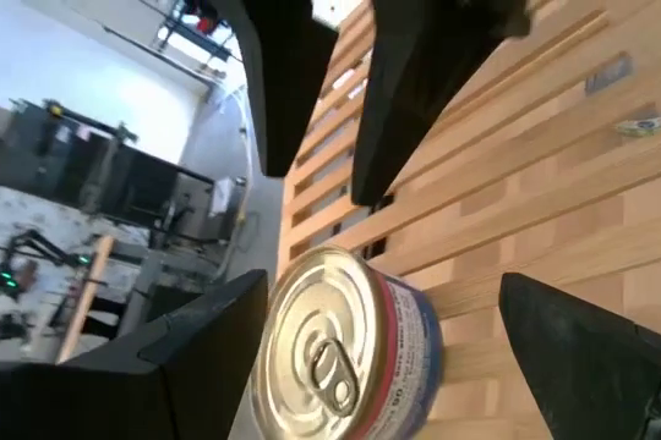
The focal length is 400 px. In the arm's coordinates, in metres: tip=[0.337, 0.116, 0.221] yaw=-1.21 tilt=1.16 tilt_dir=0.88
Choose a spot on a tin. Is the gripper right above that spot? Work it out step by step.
Tin: at (344, 342)
Spot straight below the gripper: (496, 334)
Offset right in the picture ≈ -0.035 m
Offset up in the picture ≈ -0.003 m
Picture right, in the arm's axes = (cos(yaw), sin(yaw)) = (cos(-1.21), sin(-1.21)) = (0.353, -0.936)
Picture up, in the arm's axes = (-sin(yaw), cos(yaw)) = (0.936, 0.353)
Move = offset right · picture right + offset up · picture up = -0.035 · (0.353, -0.936) + (-0.003) · (0.936, 0.353) = (-0.015, 0.032) m
New position = tip + move = (0.337, 0.116) + (-0.015, 0.032) = (0.322, 0.148) m
Distance to move = √((-0.015)² + 0.032²) = 0.035 m
Lined up (within 0.02 m)? 0.035 ≥ 0.02, so no
